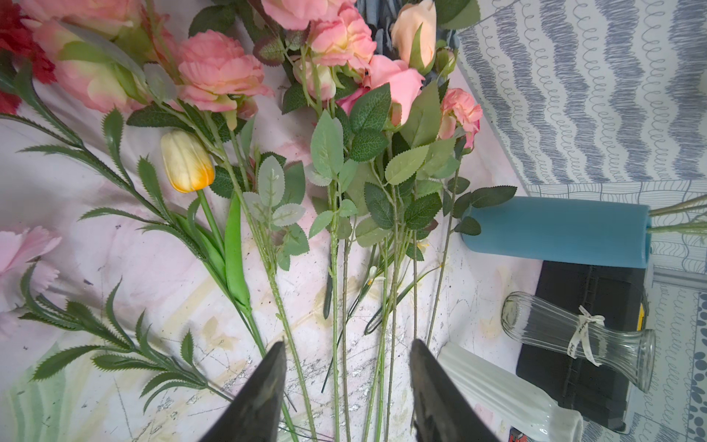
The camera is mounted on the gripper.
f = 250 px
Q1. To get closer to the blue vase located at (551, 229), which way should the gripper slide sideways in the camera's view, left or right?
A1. right

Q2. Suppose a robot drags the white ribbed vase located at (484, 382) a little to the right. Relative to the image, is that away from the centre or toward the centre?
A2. away from the centre

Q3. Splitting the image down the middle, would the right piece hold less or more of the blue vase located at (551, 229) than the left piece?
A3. more

